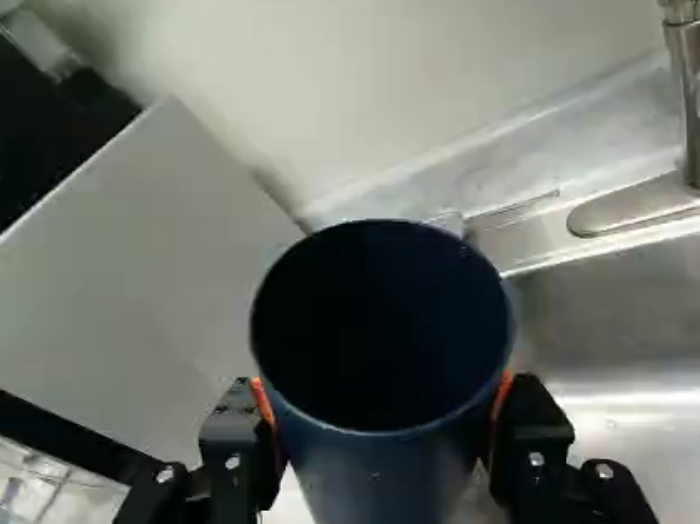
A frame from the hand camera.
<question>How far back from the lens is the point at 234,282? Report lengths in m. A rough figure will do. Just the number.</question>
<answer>0.50</answer>
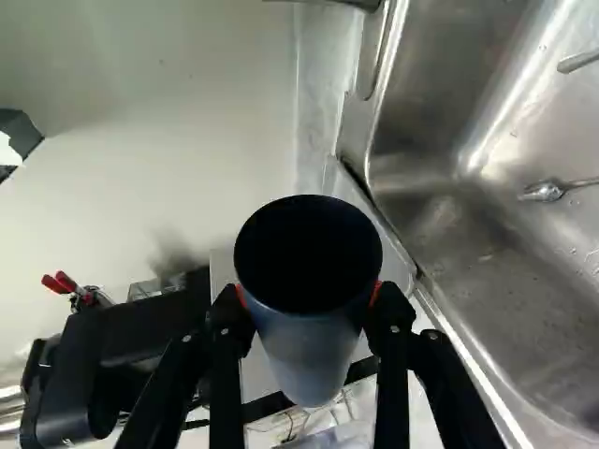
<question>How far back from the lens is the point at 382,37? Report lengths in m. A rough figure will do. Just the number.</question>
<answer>0.29</answer>
